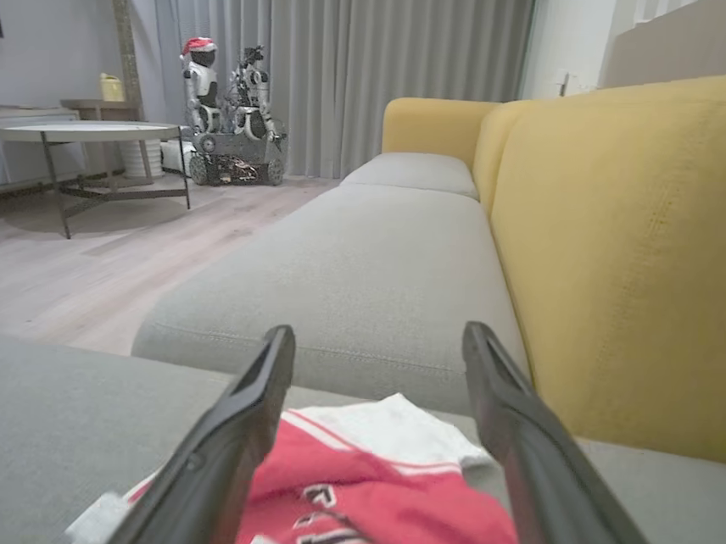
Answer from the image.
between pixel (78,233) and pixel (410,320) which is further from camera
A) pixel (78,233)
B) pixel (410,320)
A
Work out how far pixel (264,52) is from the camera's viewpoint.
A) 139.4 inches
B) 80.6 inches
A
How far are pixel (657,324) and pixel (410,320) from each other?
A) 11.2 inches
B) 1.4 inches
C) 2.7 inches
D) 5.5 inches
A
